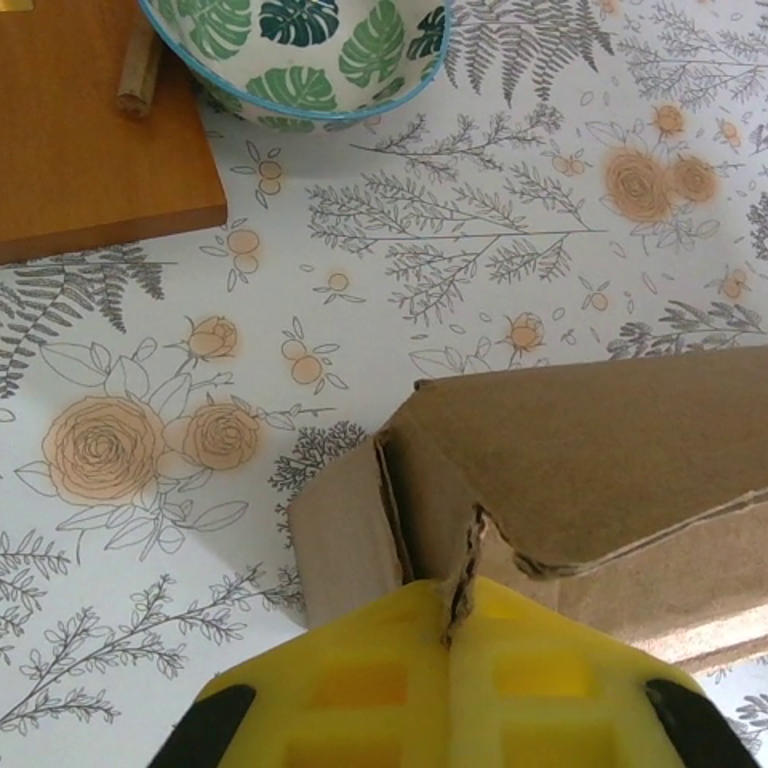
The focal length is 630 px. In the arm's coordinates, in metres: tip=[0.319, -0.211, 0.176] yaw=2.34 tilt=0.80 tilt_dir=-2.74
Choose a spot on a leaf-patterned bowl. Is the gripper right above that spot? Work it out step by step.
Leaf-patterned bowl: at (293, 64)
Going straight down, the gripper lands at: (311, 589)
Gap right in the picture ≈ -0.019 m
Gap up in the picture ≈ 0.225 m
Picture right, in the arm's axes = (cos(yaw), sin(yaw)) = (cos(2.34), sin(2.34)) = (-0.696, 0.718)
Picture up, in the arm's axes = (-sin(yaw), cos(yaw)) = (-0.718, -0.696)
Move = gap right × picture right + gap up × picture up = -0.019 × (-0.696, 0.718) + 0.225 × (-0.718, -0.696) = (-0.148, -0.170) m
Target = tip + move = (0.319, -0.211) + (-0.148, -0.170) = (0.171, -0.381) m
Length of the move = √((-0.148)² + (-0.170)²) = 0.225 m
Lined up (within 0.02 m)? 0.225 ≥ 0.02, so no
